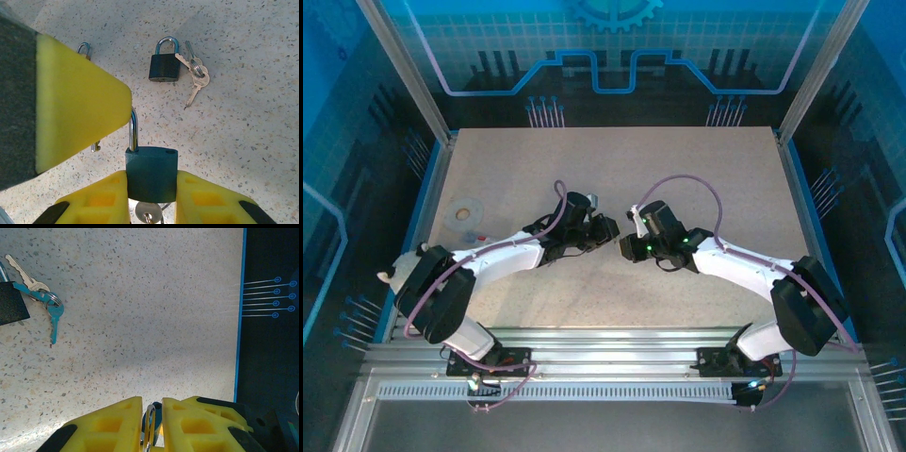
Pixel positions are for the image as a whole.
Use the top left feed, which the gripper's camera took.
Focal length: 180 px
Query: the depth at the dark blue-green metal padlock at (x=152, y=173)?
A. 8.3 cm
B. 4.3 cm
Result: A
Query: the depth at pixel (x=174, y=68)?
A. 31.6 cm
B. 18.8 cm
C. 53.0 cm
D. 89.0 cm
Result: B
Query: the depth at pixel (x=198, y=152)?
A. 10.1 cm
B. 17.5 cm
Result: B
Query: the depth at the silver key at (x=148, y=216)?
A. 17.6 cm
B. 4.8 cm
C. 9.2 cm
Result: C
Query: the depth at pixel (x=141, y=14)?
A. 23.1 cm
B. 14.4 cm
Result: A
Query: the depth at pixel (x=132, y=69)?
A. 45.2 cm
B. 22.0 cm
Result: B
